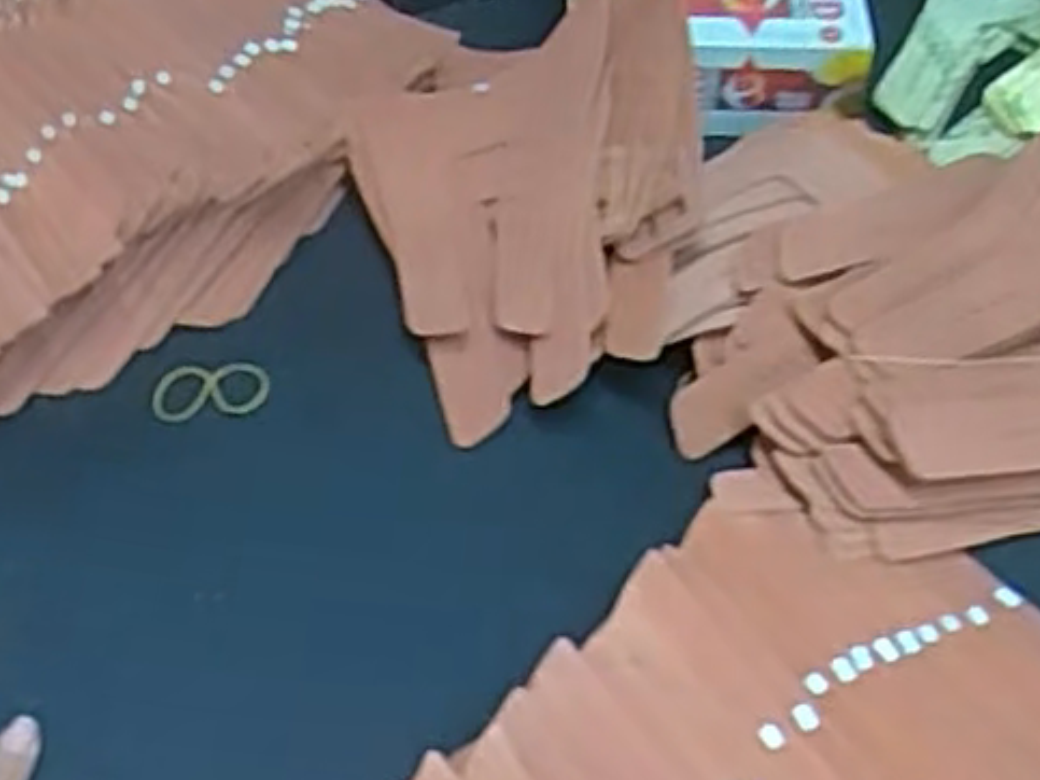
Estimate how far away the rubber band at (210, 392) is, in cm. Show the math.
Endpoints: (150, 395), (270, 391)
Real span ≈ 5.6 cm
Span in pixels = √((270 − 150)² + (395 − 391)²) = 120 px
Focal length ≈ 1440 px
Depth = focal length × real span / span in pixels = 1440 × 5.6 / 120 = 67.2 cm
